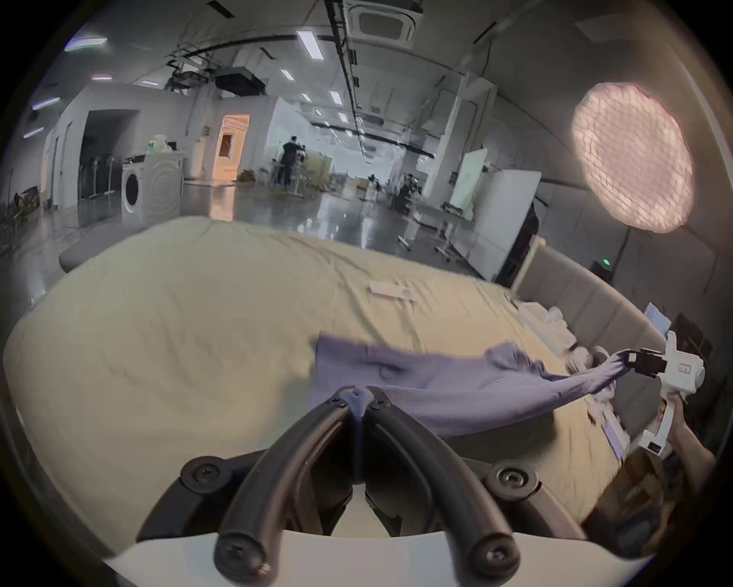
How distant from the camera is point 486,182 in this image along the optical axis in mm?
3333

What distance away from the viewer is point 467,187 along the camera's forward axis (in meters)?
3.570

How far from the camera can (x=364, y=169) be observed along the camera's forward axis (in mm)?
6123

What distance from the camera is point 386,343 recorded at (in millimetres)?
459

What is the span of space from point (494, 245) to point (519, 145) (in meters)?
5.444

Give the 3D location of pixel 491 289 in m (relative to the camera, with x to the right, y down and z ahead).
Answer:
(0.682, -0.026, 1.059)

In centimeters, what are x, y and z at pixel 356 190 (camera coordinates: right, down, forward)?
(-30.7, -315.8, 612.4)

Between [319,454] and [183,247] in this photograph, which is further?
[183,247]

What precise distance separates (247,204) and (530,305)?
13.675ft

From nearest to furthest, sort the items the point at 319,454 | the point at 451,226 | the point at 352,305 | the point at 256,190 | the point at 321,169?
the point at 319,454, the point at 352,305, the point at 451,226, the point at 256,190, the point at 321,169

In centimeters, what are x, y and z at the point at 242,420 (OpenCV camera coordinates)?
(-16.7, 16.8, 22.8)

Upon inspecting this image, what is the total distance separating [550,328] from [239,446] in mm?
1029

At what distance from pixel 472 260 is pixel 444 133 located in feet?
13.997

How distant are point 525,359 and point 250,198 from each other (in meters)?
4.860

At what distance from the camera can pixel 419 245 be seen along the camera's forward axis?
3.742m

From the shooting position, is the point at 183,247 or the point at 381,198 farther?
the point at 381,198

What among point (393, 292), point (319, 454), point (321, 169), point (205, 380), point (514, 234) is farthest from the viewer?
point (321, 169)

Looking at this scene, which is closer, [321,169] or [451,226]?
[451,226]

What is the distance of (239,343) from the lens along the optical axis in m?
0.339

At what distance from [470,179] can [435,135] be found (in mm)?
3465

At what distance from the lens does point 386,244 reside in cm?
314.1

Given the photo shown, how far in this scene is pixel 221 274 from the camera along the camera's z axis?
1.627ft

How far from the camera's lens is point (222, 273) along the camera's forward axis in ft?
1.653
